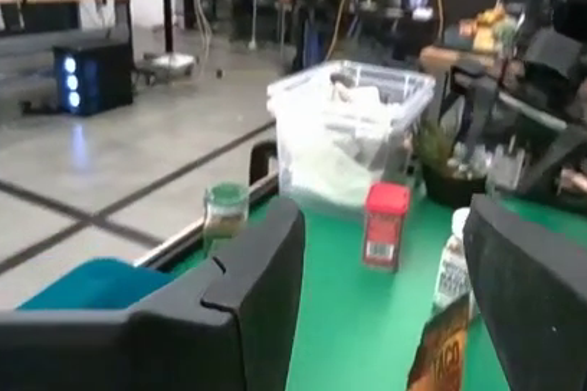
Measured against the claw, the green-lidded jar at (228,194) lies left.
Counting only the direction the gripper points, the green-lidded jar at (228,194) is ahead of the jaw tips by 13 inches.
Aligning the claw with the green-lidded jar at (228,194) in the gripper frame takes 5 inches to the left and 6 inches down.
